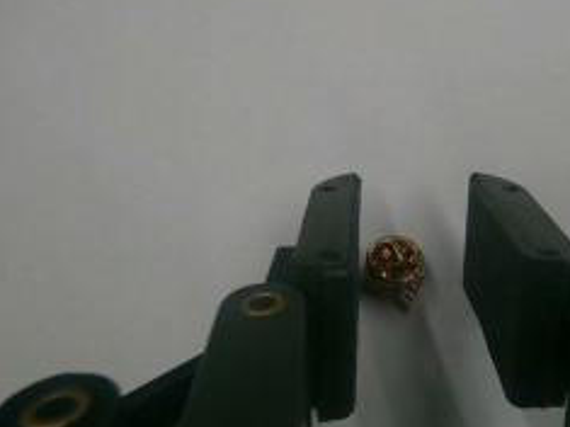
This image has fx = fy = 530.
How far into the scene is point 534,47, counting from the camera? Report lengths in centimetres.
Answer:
12.5
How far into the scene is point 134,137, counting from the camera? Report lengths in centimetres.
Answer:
13.0
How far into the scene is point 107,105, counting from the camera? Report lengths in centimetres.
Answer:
13.5
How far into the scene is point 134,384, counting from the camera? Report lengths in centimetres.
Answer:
10.2
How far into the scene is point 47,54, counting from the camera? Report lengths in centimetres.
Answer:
14.5
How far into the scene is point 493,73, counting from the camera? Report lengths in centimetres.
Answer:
12.3
